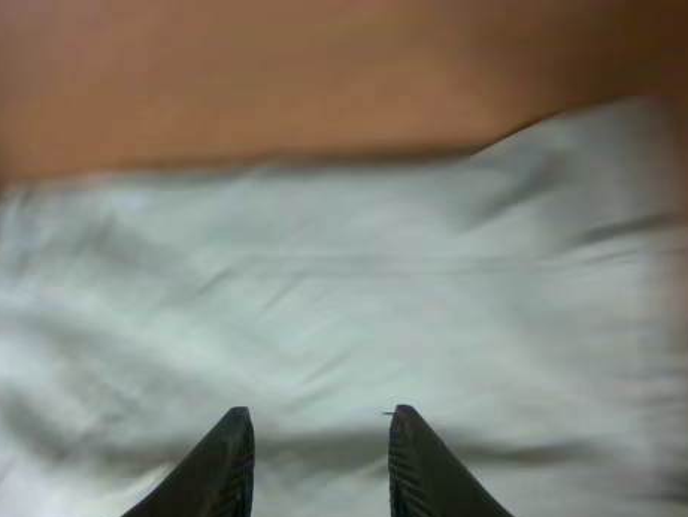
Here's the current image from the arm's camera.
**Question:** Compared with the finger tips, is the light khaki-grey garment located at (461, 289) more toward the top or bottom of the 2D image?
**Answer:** Top.

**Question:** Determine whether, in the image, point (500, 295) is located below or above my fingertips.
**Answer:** Above.

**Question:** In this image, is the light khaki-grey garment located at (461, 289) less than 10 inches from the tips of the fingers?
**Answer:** Yes.

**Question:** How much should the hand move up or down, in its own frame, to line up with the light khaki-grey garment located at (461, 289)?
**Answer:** Down: 1.0 inches.

